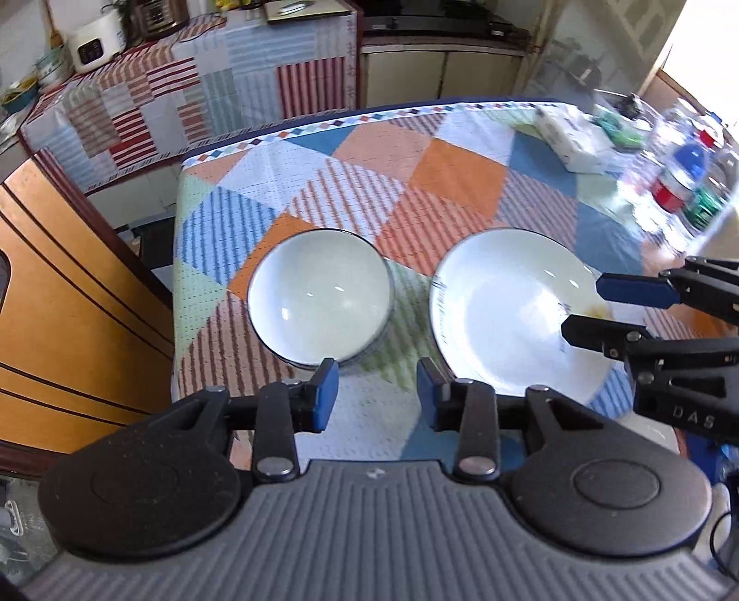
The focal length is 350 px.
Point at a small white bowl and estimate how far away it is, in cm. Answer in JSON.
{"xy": [319, 299], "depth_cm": 30.4}
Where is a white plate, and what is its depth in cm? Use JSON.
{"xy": [504, 291], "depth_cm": 34.4}
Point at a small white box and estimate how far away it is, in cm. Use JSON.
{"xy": [581, 144], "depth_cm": 45.4}
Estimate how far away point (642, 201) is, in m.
0.420
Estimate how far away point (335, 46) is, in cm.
99.8
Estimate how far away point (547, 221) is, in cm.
43.0
